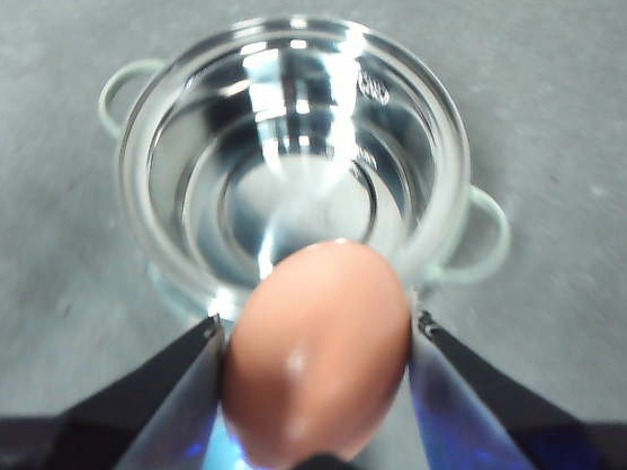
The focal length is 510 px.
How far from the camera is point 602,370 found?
16.53 inches

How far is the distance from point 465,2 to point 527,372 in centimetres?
39.6

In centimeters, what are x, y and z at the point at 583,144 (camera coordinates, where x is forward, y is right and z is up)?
(49.4, 26.3, 8.8)

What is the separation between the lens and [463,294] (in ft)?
1.457

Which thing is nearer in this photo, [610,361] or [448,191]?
[448,191]

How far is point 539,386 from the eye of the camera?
0.416 meters

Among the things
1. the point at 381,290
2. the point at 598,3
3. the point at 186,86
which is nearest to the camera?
the point at 381,290

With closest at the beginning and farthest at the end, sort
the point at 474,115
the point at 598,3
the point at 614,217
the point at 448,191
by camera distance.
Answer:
the point at 448,191, the point at 614,217, the point at 474,115, the point at 598,3

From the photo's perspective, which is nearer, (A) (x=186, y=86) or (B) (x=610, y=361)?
(A) (x=186, y=86)

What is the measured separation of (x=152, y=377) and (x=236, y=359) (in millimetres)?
26

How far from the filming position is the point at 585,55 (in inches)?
20.90

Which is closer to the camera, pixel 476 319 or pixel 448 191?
pixel 448 191

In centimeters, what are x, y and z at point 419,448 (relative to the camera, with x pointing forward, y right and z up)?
(40.3, 8.3, -16.8)

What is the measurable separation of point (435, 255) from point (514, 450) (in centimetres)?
24.8

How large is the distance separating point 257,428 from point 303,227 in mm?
332

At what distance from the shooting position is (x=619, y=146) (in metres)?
0.493

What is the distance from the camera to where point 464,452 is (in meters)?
0.095

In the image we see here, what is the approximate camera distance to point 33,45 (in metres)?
0.549

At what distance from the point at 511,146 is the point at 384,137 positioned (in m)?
0.150

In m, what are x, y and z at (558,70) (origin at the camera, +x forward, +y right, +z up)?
(0.525, 0.254, 0.171)

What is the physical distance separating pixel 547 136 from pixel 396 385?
17.85 inches

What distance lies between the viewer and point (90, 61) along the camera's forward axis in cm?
54.0

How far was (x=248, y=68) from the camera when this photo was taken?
0.398m
